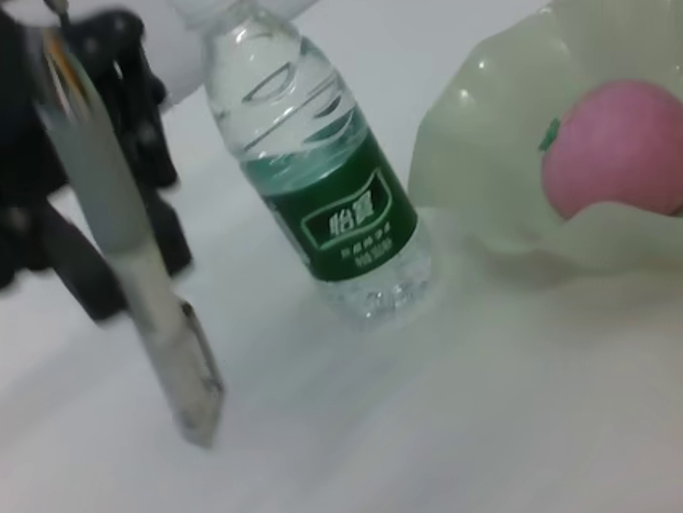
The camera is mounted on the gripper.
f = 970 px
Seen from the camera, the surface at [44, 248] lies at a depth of 29.0 cm.
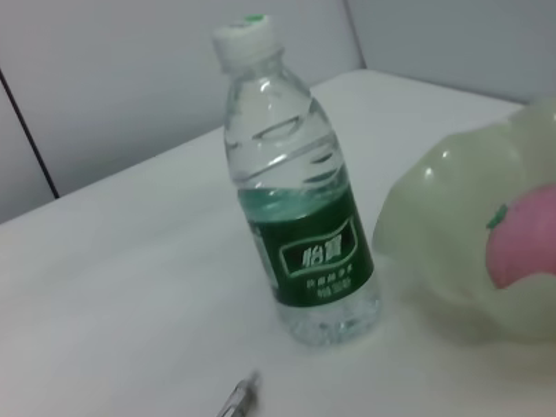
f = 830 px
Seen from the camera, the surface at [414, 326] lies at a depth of 45.0 cm.
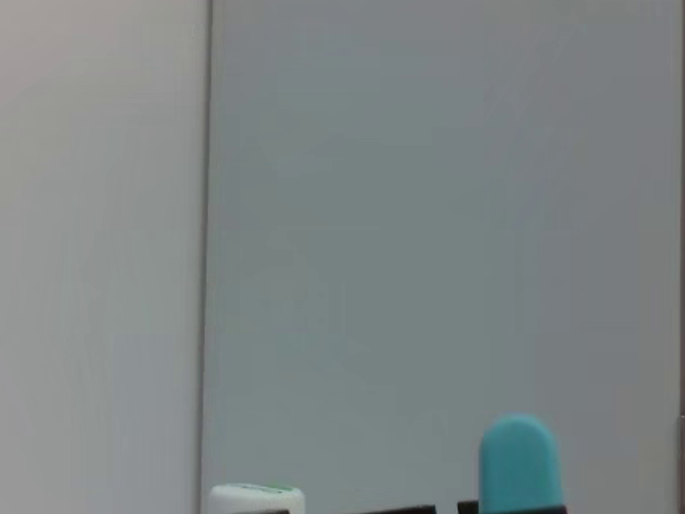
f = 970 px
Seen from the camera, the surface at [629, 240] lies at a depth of 53.3 cm.
